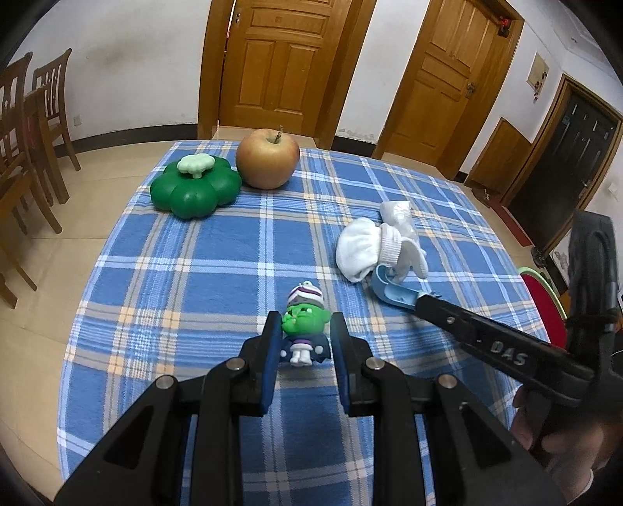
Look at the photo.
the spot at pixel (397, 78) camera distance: 4.1 ft
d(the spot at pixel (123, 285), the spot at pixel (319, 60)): 6.0 ft
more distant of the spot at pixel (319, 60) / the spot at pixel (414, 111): the spot at pixel (414, 111)
